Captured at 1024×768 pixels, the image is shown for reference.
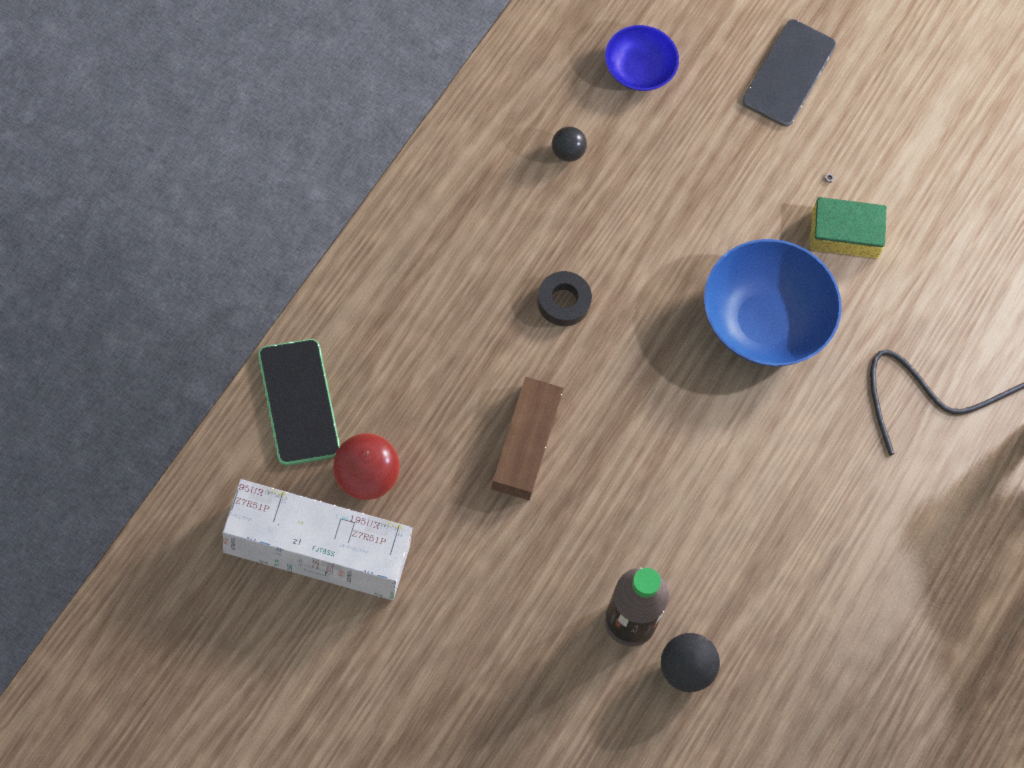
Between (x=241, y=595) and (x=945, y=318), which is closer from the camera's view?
(x=241, y=595)

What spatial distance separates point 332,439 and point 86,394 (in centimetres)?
103.1

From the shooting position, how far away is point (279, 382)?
3115mm

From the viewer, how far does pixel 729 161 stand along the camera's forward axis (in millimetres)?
3291

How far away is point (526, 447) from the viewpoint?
10.137ft

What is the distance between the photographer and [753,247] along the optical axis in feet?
10.481

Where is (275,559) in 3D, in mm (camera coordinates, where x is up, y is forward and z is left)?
(-198, 3010, 267)

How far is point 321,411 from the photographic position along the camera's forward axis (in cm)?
310.6

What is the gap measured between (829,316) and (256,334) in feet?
3.909

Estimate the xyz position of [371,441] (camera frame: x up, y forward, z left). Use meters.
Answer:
(-0.065, 3.034, 0.160)

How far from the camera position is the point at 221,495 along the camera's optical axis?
3064 millimetres

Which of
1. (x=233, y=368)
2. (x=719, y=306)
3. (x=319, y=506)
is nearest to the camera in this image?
(x=319, y=506)

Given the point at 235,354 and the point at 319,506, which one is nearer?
the point at 319,506

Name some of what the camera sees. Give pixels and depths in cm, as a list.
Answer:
- sponge [848,227]: 322.7 cm
- phone [789,72]: 333.8 cm

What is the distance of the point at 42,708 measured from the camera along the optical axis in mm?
2948

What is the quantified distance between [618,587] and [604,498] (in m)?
0.179

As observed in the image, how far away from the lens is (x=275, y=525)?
298.2 centimetres

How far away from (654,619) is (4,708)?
72.5 cm
